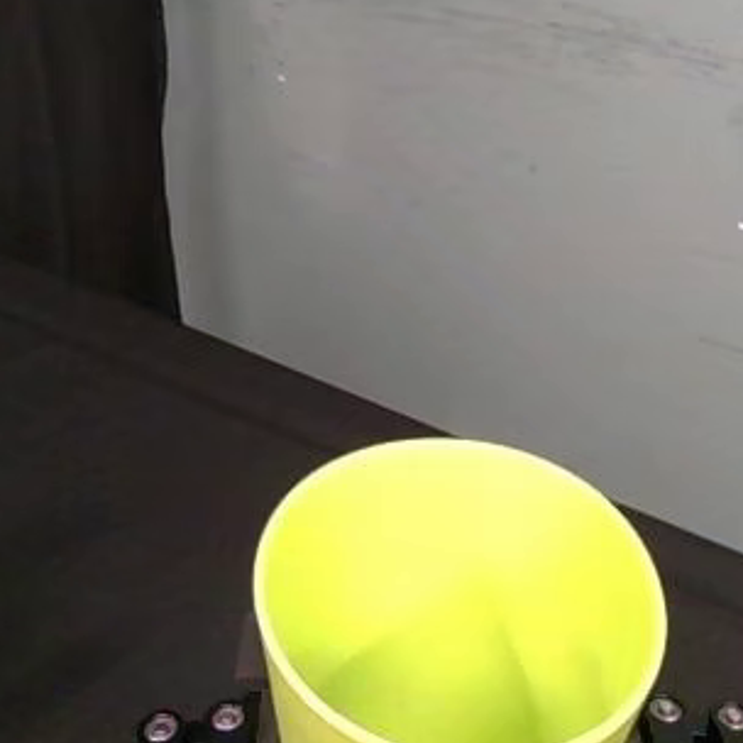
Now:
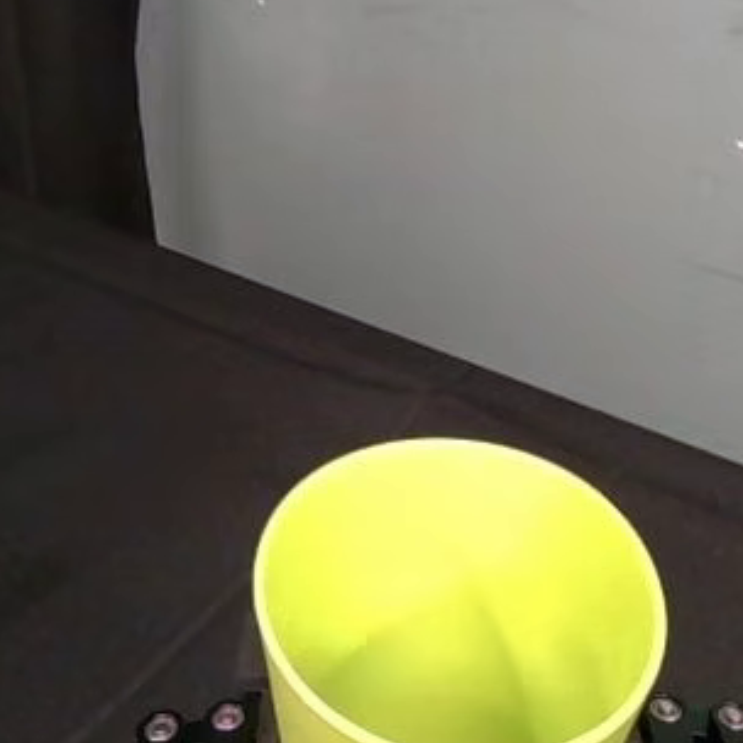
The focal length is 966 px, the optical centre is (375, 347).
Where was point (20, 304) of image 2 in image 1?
[58, 387]
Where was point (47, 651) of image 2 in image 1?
[92, 737]
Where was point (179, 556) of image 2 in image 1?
[211, 643]
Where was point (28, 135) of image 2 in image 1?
[58, 204]
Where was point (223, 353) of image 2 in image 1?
[249, 437]
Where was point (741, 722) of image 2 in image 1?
on the gripper
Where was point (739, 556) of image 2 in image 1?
[734, 645]
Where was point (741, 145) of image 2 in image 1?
out of view
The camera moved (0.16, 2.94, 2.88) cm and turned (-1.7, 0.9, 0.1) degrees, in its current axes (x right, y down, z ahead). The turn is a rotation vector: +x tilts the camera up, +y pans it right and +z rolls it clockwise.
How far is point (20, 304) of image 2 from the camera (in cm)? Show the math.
Match in image 1: (58, 387)
Lens distortion: small
Without the rotation = (58, 387) rotated by (1.7, -0.9, -0.1) degrees = (41, 359)
Parallax in y = 359 - 304 = 55 px
Pixels from centre = 359 - 347 = 12 px
Depth = (focal length * move down - pixels from centre * move ahead) / parallax = (966 * 2.94 - 12 * 2.88) / 55 = (2840.04 - 34.56) / 55 = 2805.48 / 55 = 51.0 cm
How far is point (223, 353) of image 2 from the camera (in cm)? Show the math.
Match in image 1: (249, 437)
Lens distortion: small
Without the rotation = (249, 437) rotated by (1.7, -0.9, -0.1) degrees = (234, 409)
Parallax in y = 409 - 353 = 56 px
Pixels from centre = 409 - 347 = 62 px
Depth = (focal length * move down - pixels from centre * move ahead) / parallax = (966 * 2.94 - 62 * 2.88) / 56 = (2840.04 - 178.56) / 56 = 2661.48 / 56 = 47.5 cm
